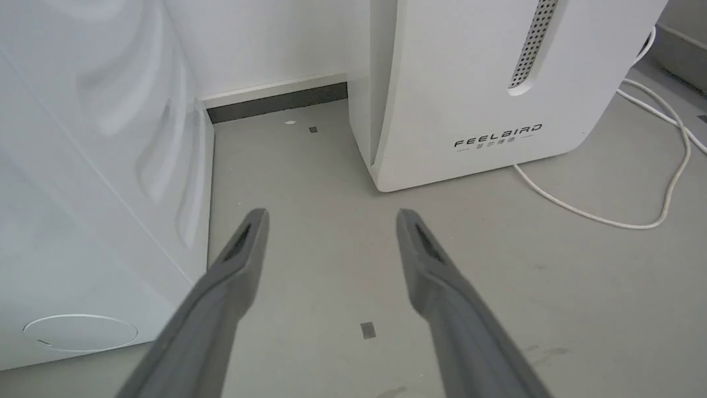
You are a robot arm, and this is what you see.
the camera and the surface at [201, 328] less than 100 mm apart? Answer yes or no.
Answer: Yes
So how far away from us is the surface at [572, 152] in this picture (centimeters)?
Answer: ~62.4 cm
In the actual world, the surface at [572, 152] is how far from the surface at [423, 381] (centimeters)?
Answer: ~50.2 cm
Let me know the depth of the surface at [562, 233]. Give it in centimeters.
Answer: ~51.3 cm
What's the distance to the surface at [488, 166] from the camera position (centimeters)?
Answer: ~57.4 cm
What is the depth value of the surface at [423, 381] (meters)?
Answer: ~0.384 m
